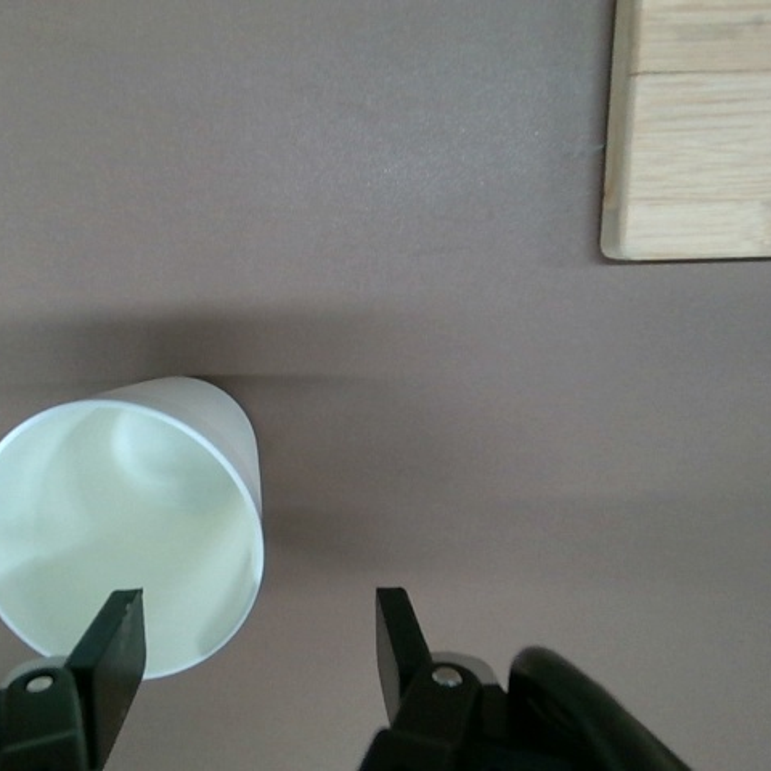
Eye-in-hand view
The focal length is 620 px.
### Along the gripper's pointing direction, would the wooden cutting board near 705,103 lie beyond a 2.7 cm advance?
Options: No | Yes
Yes

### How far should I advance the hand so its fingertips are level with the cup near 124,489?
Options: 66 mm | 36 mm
66 mm

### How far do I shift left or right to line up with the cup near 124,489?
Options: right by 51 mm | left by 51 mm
left by 51 mm

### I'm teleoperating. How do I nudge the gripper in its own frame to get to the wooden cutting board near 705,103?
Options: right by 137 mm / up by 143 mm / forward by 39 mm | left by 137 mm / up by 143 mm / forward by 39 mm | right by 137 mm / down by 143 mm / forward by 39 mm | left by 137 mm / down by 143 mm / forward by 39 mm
right by 137 mm / up by 143 mm / forward by 39 mm

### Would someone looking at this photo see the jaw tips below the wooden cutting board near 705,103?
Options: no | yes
yes

